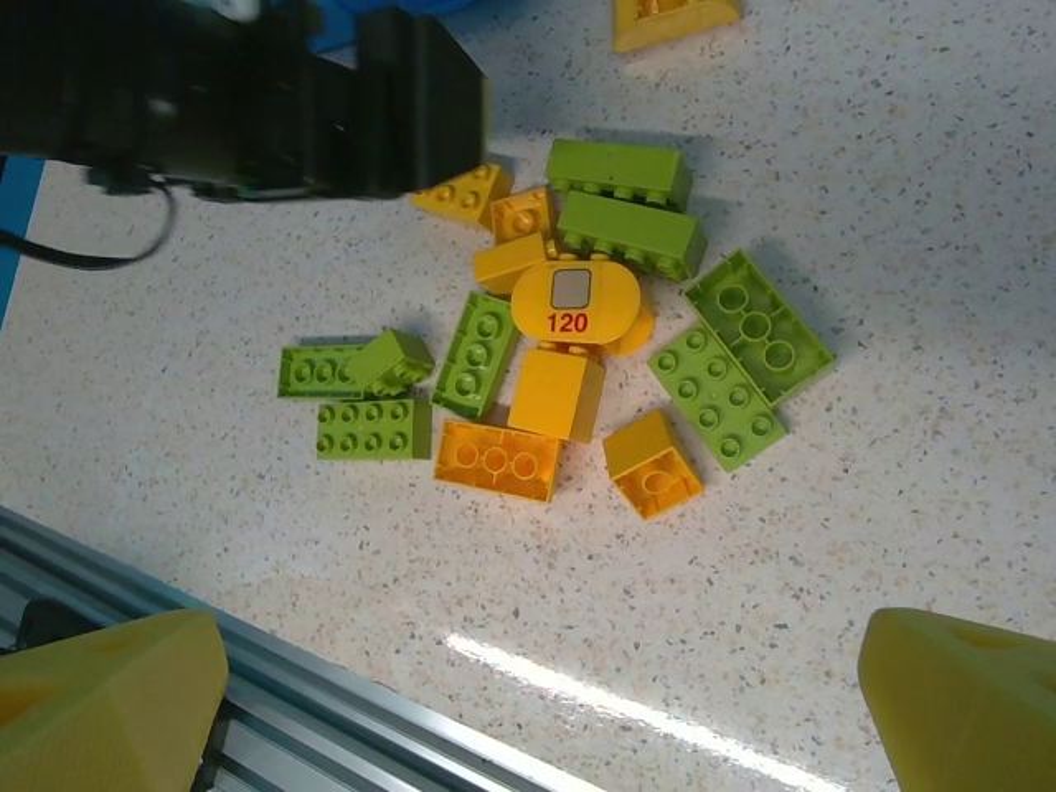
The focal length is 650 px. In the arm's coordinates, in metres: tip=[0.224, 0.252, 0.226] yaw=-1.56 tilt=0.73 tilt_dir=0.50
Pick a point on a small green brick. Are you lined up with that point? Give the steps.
Small green brick: pixel (485, 339)
Where the gripper would land, going straight down: (724, 553)
Offset right in the image: about -0.112 m
Offset up in the image: about 0.107 m
Image right, in the arm's axes = (cos(yaw), sin(yaw)) = (cos(-1.56), sin(-1.56)) = (0.011, -1.000)
Image up, in the arm's axes = (-sin(yaw), cos(yaw)) = (1.000, 0.011)
Move = offset right * image right + offset up * image up = -0.112 * (0.011, -1.000) + 0.107 * (1.000, 0.011) = (0.106, 0.113) m
Goal = tip + move = (0.224, 0.252) + (0.106, 0.113) = (0.330, 0.365) m
Distance to move = sqrt(0.106^2 + 0.113^2) = 0.155 m
Lined up (within 0.02 m)? 0.155 >= 0.02, so no
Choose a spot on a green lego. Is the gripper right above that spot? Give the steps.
Green lego: pixel (695, 367)
Where the gripper would land, going straight down: (724, 553)
Offset right in the image: about -0.007 m
Offset up in the image: about 0.083 m
Image right, in the arm's axes = (cos(yaw), sin(yaw)) = (cos(-1.56), sin(-1.56)) = (0.011, -1.000)
Image up, in the arm's axes = (-sin(yaw), cos(yaw)) = (1.000, 0.011)
Move = offset right * image right + offset up * image up = -0.007 * (0.011, -1.000) + 0.083 * (1.000, 0.011) = (0.083, 0.008) m
Goal = tip + move = (0.224, 0.252) + (0.083, 0.008) = (0.307, 0.260) m
Distance to move = sqrt(0.083^2 + 0.008^2) = 0.083 m
Lined up (within 0.02 m)? 0.083 >= 0.02, so no
